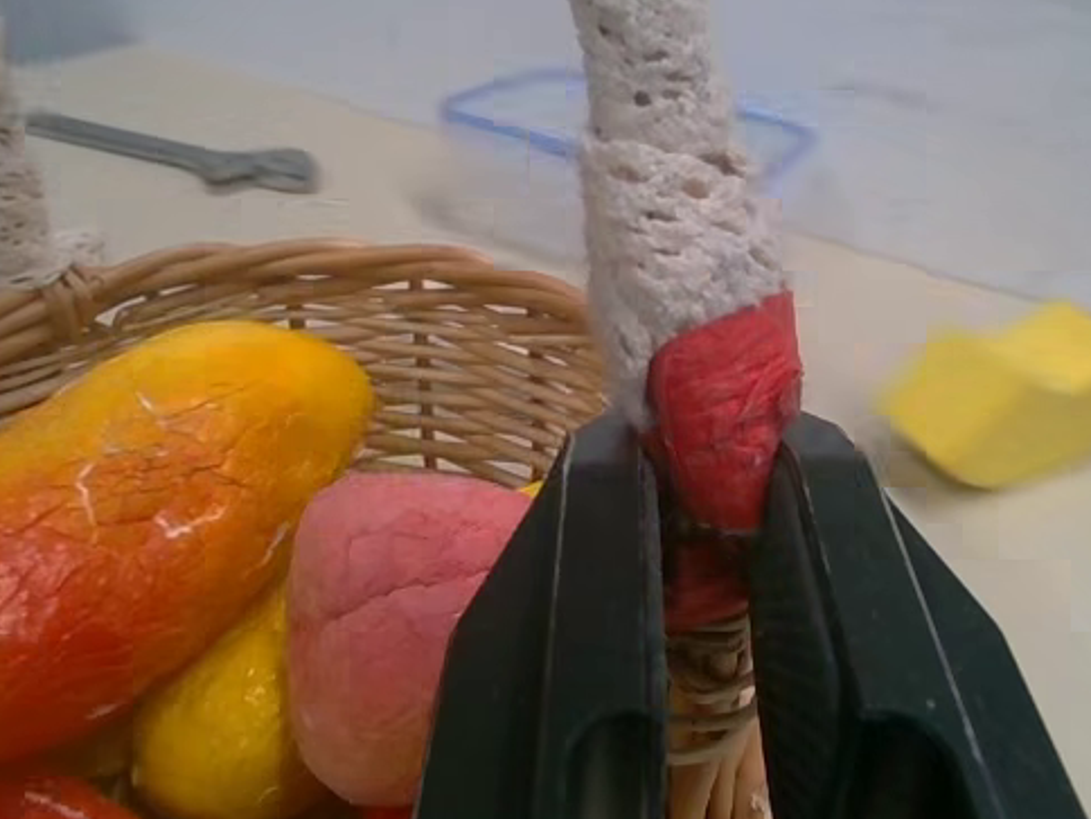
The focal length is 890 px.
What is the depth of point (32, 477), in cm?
16.3
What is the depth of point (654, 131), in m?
0.082
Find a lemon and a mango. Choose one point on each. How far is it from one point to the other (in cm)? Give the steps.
Lemon: at (219, 768), depth ≈ 17.0 cm
Mango: at (104, 535), depth ≈ 16.1 cm
Offset in the image plane ≈ 5.0 cm
Depth offset = 17.0 − 16.1 = 0.9 cm
Distance = √(offset in the image plane² + depth offset²) = √(5.0² + 0.9²) = 5.1 cm
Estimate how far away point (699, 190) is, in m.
0.083
